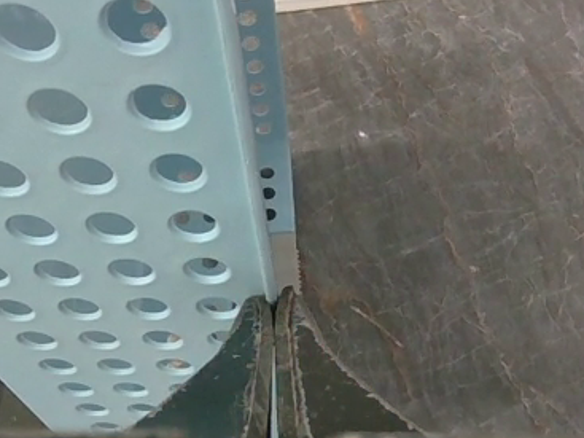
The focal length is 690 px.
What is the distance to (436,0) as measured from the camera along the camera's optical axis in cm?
44.9

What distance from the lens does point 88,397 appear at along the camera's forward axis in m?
0.184

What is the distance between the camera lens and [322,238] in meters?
0.382

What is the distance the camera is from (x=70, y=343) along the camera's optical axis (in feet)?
0.516

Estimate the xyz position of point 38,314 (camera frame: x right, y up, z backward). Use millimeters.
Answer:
(-55, -21, -147)

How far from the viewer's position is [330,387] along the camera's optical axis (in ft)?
0.304

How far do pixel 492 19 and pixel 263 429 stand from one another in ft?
1.338

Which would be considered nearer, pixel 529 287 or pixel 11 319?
pixel 11 319

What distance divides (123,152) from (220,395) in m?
0.040

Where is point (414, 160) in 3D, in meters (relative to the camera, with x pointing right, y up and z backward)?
(0.070, 0.034, -0.396)

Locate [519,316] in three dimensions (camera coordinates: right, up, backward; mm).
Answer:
(113, -49, -343)

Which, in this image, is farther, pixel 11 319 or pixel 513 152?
pixel 513 152

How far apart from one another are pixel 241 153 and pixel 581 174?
0.317 metres

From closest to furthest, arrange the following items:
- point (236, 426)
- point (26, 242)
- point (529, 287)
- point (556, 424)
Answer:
1. point (236, 426)
2. point (26, 242)
3. point (556, 424)
4. point (529, 287)

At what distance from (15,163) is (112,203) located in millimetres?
17

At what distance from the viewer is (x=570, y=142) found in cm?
38.5

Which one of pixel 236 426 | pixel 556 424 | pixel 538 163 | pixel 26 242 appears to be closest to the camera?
pixel 236 426

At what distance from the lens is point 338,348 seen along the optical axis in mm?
351

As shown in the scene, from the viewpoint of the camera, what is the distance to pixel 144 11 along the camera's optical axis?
0.087 meters

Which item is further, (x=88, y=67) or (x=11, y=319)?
(x=11, y=319)

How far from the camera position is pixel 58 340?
0.513ft

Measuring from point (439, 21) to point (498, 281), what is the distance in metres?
0.181

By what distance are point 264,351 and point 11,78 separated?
0.181ft
